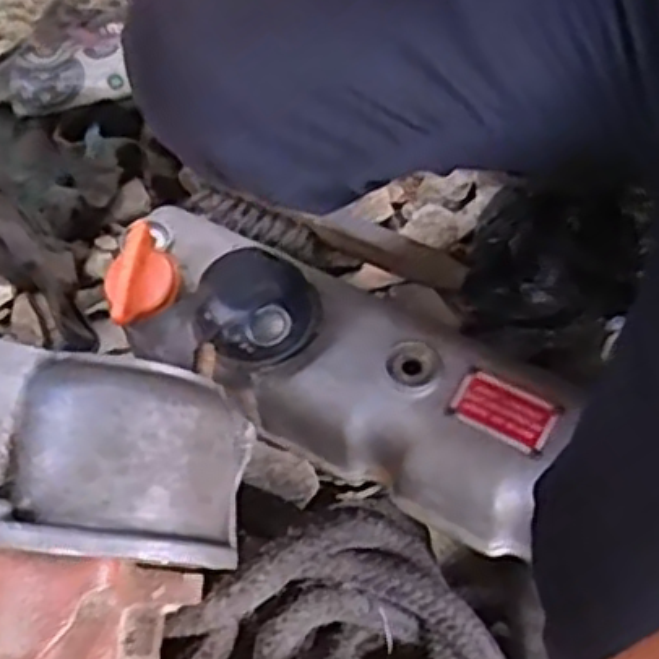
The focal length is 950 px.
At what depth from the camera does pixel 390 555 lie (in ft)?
1.842

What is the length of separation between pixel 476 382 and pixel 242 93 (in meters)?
0.264

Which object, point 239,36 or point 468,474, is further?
point 468,474

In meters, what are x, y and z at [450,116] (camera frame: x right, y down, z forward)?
(0.057, -0.100, 0.450)

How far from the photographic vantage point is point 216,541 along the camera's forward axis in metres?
0.349

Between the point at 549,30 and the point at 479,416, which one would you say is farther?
the point at 479,416

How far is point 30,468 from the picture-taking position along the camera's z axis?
13.03 inches

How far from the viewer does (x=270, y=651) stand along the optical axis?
53.1cm

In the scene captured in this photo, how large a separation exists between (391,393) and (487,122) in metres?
0.219

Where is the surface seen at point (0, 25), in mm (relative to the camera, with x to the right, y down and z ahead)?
(-298, -275, 882)

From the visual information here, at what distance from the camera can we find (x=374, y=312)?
645 millimetres

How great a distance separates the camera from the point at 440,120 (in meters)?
0.451

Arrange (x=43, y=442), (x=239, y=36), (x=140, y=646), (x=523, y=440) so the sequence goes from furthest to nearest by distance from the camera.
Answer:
(x=523, y=440) → (x=140, y=646) → (x=239, y=36) → (x=43, y=442)

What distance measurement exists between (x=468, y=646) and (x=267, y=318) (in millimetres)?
240

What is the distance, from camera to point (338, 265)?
2.531ft

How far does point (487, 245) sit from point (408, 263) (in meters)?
0.065

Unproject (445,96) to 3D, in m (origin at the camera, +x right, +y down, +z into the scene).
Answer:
(0.054, -0.108, 0.447)

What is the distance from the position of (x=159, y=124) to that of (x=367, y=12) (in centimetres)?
10.8

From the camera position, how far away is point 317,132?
1.479 feet

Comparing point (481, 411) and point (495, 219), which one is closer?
point (481, 411)

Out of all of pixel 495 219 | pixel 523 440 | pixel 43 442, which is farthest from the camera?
pixel 495 219

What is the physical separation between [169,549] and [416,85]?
0.243m

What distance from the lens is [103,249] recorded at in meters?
0.796
